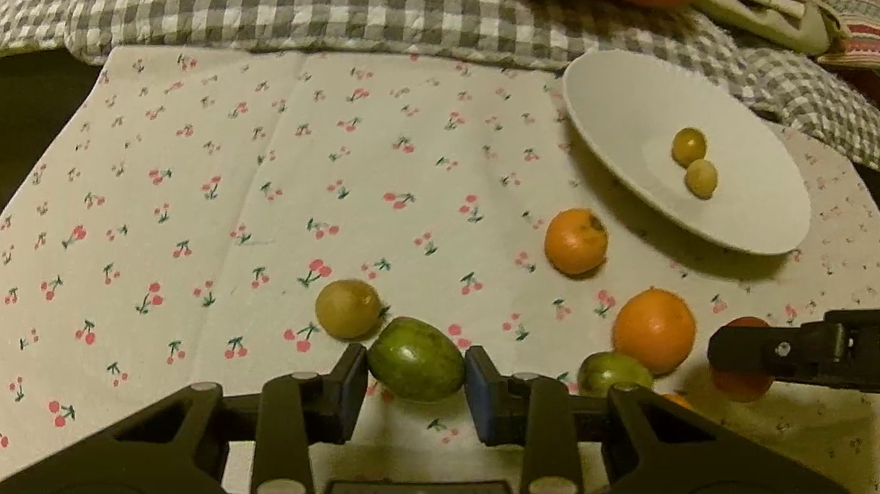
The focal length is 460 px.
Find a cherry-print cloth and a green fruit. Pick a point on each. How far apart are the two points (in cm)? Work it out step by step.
Cherry-print cloth: at (173, 240), depth ≈ 22.7 cm
Green fruit: at (410, 357), depth ≈ 14.3 cm
Gap across the image ≈ 13.6 cm
Depth gap = 22.7 - 14.3 = 8.4 cm
Distance = √(gap across the image² + depth gap²) = √(13.6² + 8.4²) = 16.0 cm
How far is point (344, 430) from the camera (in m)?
0.10
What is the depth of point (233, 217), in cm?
24.1
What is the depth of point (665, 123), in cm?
32.9
